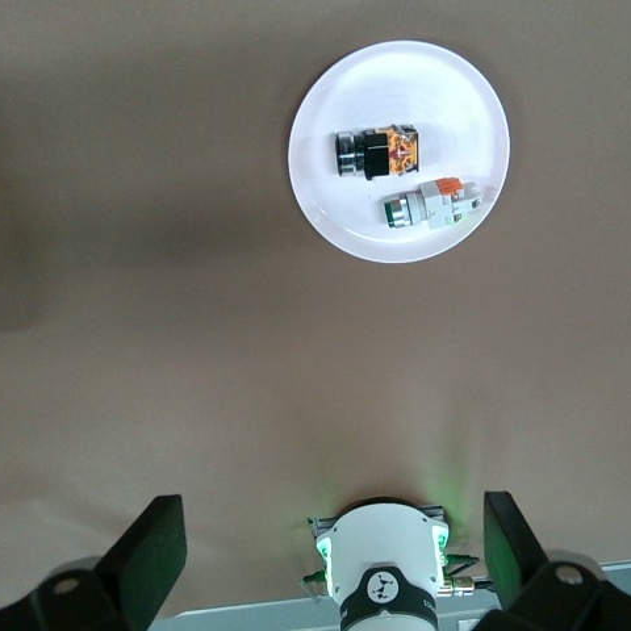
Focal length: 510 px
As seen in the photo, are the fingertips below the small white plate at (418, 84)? yes
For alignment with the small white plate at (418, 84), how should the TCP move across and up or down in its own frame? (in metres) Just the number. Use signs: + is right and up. 0.054, 0.216
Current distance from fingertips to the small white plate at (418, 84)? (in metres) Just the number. 0.347
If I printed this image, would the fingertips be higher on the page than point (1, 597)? yes
